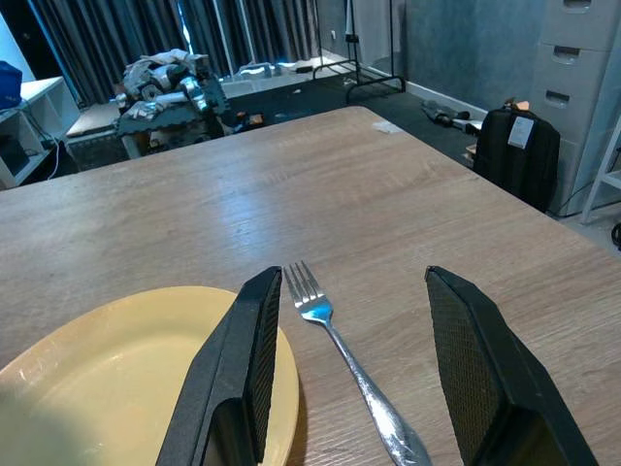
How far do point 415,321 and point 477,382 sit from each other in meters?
0.191

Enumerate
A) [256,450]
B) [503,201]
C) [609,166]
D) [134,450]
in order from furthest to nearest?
[609,166] > [503,201] > [134,450] > [256,450]

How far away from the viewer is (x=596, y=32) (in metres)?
1.107

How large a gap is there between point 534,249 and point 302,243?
19.0 centimetres

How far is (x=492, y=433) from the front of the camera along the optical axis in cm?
7.0

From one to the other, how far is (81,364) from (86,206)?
30.1 centimetres

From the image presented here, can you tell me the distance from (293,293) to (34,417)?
17.8cm

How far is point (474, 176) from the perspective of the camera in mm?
421

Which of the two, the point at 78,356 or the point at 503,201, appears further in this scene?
the point at 503,201

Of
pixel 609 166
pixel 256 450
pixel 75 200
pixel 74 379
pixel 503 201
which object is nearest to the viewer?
pixel 256 450

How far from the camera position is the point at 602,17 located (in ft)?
3.555

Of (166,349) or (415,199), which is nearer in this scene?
(166,349)

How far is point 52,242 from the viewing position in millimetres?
433

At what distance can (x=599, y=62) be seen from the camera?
1.123 metres

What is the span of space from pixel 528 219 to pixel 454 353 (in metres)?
0.295

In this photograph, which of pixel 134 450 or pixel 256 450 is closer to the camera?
pixel 256 450

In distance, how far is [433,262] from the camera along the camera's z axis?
30.9 cm

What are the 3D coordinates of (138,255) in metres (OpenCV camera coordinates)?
(-0.171, 0.026, 0.384)

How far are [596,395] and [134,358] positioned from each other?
0.273 meters

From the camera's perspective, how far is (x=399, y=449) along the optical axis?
7.54 inches

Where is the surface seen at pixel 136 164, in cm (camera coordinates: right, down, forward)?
(-27.1, -10.0, 60.2)

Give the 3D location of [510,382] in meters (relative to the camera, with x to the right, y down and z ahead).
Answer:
(0.035, 0.027, 0.068)

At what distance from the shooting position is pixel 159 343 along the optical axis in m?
0.270
